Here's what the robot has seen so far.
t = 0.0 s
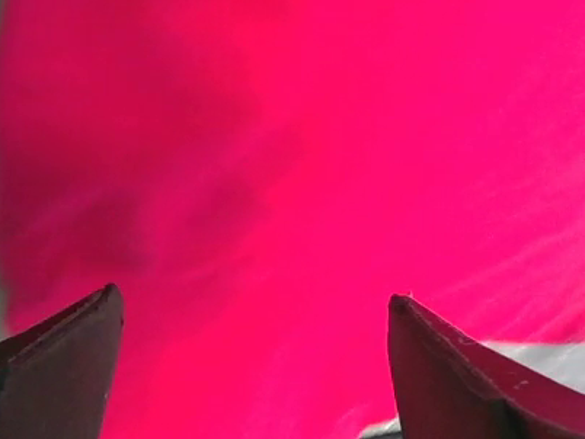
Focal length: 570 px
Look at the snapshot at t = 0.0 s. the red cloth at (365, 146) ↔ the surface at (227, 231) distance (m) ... 0.060
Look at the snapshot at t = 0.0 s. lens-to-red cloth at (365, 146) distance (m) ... 0.208
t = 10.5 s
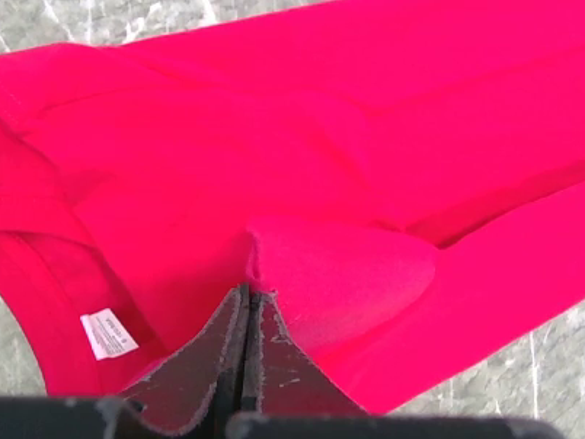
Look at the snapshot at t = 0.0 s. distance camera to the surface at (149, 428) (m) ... 0.211
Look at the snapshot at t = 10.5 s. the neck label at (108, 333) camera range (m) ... 0.280
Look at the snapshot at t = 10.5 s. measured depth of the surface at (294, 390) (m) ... 0.083
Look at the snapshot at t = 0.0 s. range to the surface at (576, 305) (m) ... 0.454
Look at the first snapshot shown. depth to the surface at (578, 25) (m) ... 0.244
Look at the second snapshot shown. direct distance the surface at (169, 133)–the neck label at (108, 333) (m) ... 0.118
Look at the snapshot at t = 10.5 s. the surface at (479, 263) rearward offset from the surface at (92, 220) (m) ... 0.097
